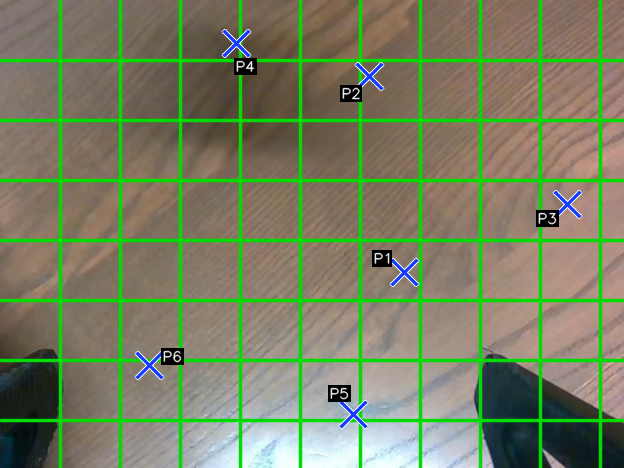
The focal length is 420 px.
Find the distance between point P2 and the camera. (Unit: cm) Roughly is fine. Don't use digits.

thirty-three centimetres

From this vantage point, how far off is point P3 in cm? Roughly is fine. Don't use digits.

thirty-two centimetres

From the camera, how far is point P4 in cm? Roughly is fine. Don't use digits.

thirty-three centimetres

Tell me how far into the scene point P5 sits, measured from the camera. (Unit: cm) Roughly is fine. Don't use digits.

thirty centimetres

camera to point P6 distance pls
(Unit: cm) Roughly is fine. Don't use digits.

thirty centimetres

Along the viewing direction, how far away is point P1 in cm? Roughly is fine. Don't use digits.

thirty-one centimetres

